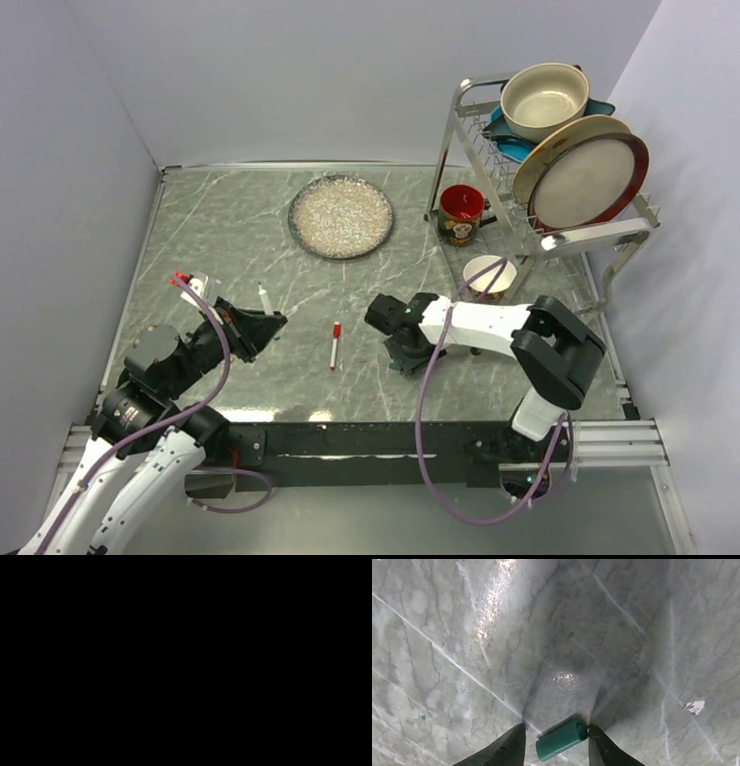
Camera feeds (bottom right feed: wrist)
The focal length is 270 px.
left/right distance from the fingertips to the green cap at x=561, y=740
0.3 centimetres to the right.
